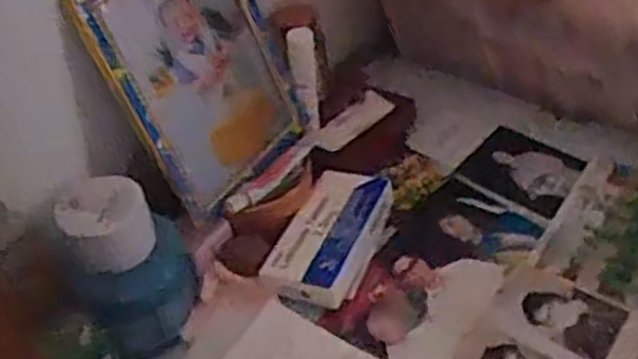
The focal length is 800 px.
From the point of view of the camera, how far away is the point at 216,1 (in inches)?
23.60

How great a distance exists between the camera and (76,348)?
0.540m

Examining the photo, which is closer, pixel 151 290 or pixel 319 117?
pixel 151 290

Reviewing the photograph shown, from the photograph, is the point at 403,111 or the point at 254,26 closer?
the point at 254,26

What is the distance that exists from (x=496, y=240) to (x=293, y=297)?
0.570 ft

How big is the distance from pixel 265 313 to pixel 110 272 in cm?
11.4

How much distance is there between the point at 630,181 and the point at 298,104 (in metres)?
0.290

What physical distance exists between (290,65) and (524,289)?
0.851ft

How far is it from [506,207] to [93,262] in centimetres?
33.4

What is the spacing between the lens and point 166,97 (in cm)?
57.1

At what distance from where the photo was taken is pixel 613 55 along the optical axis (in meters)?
0.664

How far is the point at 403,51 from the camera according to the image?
79.4 cm

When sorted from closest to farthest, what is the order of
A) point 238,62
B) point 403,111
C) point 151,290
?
1. point 151,290
2. point 238,62
3. point 403,111

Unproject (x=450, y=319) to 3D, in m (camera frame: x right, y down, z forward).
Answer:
(0.097, 0.103, 0.587)

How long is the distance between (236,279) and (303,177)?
95 mm

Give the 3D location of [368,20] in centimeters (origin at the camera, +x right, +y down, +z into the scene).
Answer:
(5.0, -16.1, 80.7)

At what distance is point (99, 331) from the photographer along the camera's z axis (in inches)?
21.48

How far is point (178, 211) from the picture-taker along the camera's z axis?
0.583m

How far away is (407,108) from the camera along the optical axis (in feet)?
2.405

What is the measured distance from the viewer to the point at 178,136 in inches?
22.88

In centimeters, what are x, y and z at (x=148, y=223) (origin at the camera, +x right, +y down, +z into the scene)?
(-11.4, 2.9, 54.5)

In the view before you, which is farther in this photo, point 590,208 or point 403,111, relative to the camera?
point 403,111

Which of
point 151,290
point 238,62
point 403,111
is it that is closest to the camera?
point 151,290
